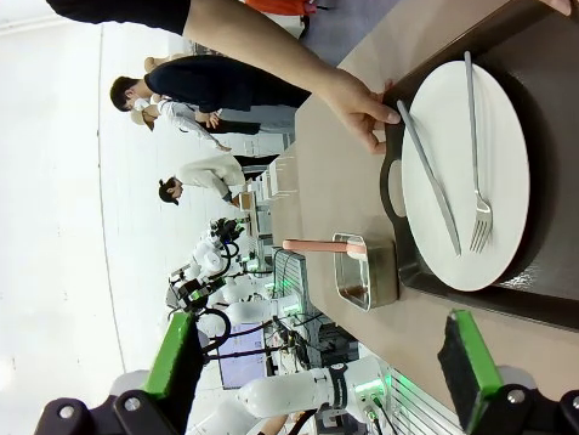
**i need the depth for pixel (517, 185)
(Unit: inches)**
14.7 in

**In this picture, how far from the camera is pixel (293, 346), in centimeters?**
244.0 cm

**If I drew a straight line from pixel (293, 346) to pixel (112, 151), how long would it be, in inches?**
102.5 in

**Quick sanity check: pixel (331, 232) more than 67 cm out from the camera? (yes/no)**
yes

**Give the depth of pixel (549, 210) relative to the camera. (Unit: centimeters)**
35.4 cm

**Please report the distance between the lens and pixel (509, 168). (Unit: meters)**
0.383 m

